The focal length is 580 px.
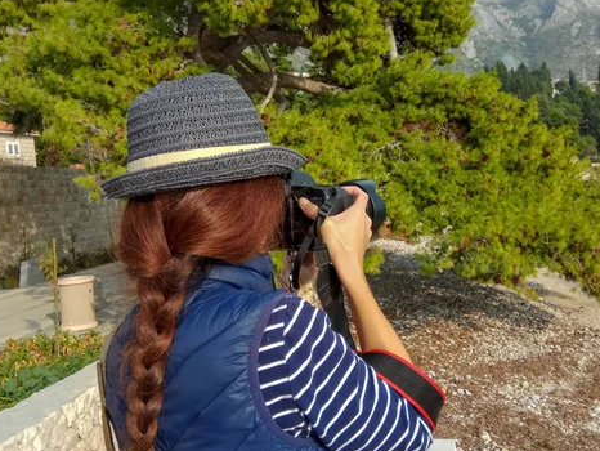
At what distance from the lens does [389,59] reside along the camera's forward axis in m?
6.55

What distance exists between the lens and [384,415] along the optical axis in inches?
36.4

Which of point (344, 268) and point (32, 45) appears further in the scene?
point (32, 45)

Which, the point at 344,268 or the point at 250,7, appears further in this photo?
the point at 250,7

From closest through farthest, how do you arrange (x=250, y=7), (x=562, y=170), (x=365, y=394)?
(x=365, y=394) → (x=250, y=7) → (x=562, y=170)

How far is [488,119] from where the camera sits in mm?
5792

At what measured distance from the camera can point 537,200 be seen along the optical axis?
5875 mm

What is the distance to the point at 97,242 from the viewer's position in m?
12.8

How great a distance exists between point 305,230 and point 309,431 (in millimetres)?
430

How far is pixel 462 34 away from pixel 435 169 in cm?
219

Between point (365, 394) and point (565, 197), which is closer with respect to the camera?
point (365, 394)

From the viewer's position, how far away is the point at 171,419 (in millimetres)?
920

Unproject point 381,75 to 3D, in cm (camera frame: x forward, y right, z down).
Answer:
(615, 88, -161)

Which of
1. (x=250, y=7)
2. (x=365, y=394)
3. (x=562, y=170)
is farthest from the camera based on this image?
(x=562, y=170)

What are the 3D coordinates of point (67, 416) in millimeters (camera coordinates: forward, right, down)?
(3191, -1272, 1046)

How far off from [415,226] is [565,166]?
1931 mm

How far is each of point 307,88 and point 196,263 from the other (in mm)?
6179

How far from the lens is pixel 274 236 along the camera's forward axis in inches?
42.2

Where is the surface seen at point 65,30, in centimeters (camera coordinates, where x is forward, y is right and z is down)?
(551, -225, -187)

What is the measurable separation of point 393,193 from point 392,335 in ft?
15.5

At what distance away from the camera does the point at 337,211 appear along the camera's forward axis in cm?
114

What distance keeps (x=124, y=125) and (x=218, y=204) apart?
188 inches

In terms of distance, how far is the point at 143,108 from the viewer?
1037 millimetres
